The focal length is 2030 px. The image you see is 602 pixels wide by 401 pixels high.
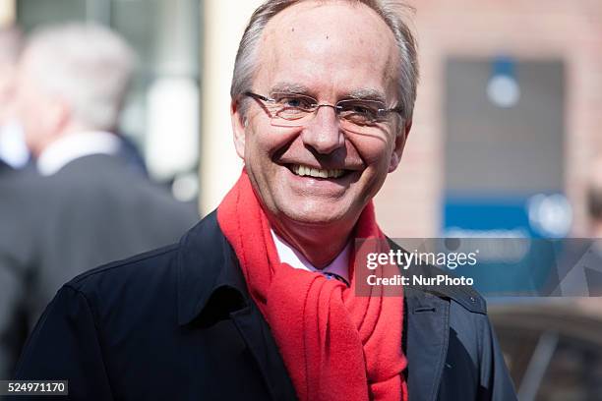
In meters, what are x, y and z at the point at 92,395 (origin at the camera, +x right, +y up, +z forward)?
(-0.36, -0.34, 3.50)

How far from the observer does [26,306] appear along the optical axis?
18.6 feet

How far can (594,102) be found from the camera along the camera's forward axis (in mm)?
14228

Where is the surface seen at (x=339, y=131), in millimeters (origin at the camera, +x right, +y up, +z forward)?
(70, 125, 3658)

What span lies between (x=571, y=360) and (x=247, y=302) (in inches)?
124

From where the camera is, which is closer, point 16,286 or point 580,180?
point 16,286

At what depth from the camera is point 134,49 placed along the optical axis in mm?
12478

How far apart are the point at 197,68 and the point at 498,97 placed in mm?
2747

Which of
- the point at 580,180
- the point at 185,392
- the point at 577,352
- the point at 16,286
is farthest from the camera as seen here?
the point at 580,180

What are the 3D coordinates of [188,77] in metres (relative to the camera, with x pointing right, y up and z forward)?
(-0.68, 0.74, 12.18)

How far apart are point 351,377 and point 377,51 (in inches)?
23.9

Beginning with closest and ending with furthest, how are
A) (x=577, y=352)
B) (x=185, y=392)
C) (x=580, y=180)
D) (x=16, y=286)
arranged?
(x=185, y=392) < (x=16, y=286) < (x=577, y=352) < (x=580, y=180)

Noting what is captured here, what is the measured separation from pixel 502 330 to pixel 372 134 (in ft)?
10.9

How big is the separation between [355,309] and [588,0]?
10.7 meters

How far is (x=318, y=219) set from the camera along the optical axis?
371cm

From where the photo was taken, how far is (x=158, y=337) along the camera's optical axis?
3581 mm

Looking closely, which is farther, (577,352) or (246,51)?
(577,352)

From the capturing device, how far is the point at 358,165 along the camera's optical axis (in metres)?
3.72

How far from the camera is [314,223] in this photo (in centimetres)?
372

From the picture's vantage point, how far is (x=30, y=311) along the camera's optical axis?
224 inches

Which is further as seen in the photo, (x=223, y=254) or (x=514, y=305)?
(x=514, y=305)

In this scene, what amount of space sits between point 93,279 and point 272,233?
392 mm

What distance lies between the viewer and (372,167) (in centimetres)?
375
